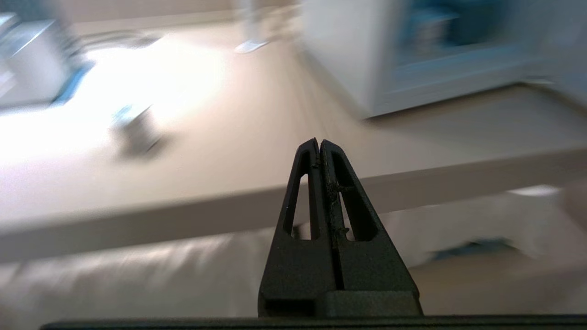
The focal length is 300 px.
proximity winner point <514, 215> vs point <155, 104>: Point <155, 104>
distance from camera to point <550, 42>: 50.6 cm
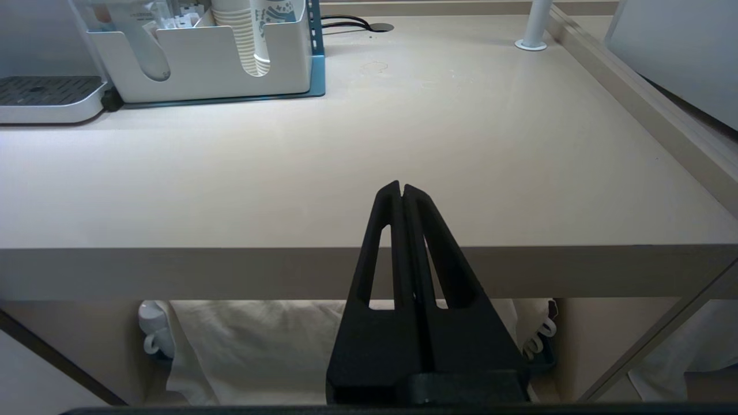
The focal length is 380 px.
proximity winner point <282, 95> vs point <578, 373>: Point <282, 95>
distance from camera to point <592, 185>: 40.3 cm
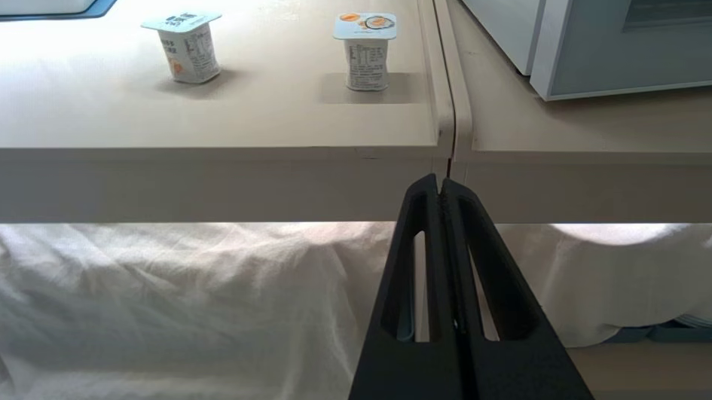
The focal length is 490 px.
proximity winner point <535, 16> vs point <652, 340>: Point <535, 16>
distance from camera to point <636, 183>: 45.3 cm
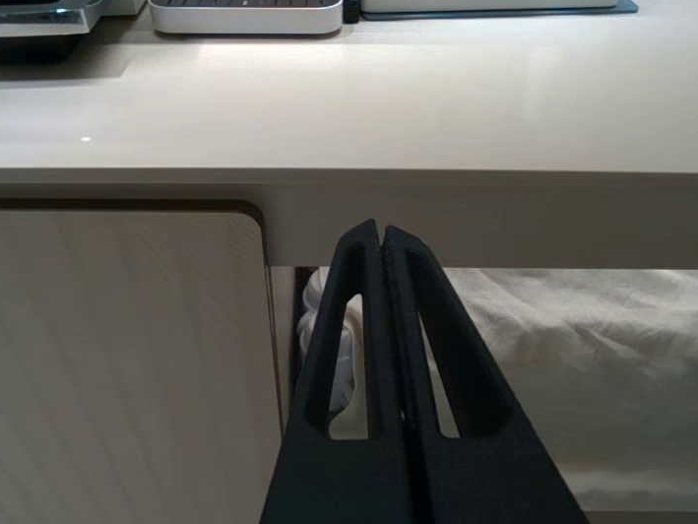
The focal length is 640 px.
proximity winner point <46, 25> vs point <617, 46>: Point <46, 25>
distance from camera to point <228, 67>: 58.2 cm
